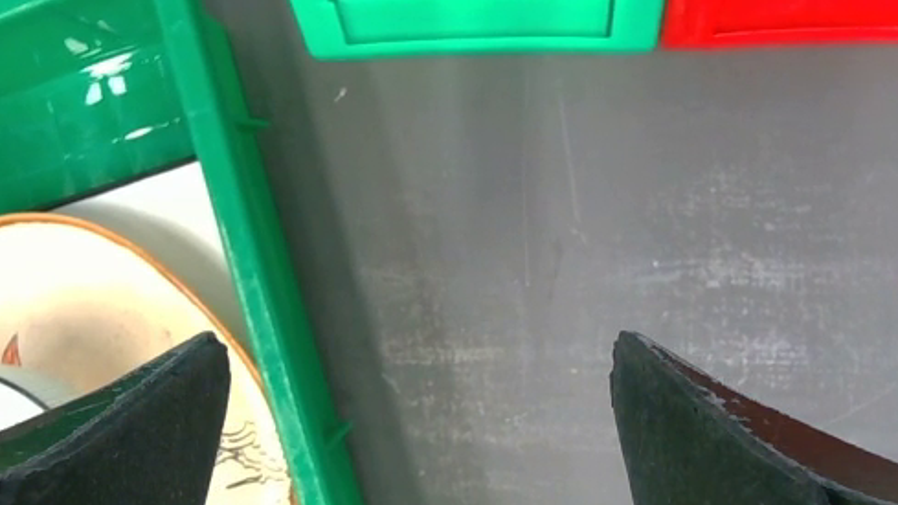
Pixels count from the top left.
Input: Compute the distance along the gripper's forward axis from the finger tips to the green tray at x=263, y=283.
Output: Roughly 2.6 inches.
Input: Looking at the image, is the green tray at x=263, y=283 situated on the gripper's left or right?
Output: Left.
